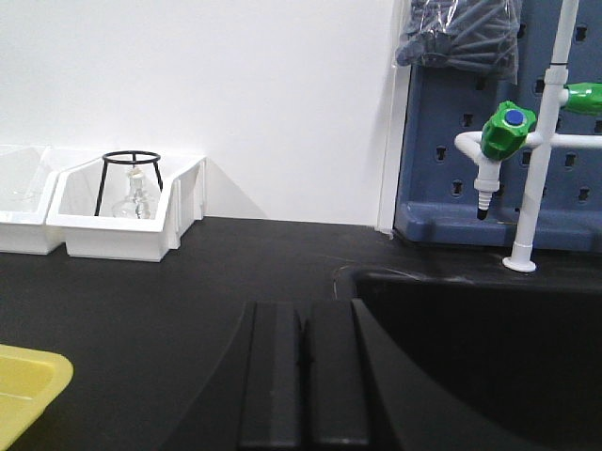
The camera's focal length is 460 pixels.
**How far is it from the sink at pixel column 470, row 329 over to the spot at pixel column 271, row 205? (Unit: cm) Leave out the unit.**
39.1

**Would you say the sink at pixel column 470, row 329 is behind the spot at pixel column 221, row 27, depth-wise, from the camera's view? (yes/no)**
No.

**Estimate the distance that separates the spot at pixel column 466, row 85 and the spot at pixel column 221, row 27. (Unit: cm) Leave out the unit.**
40.3

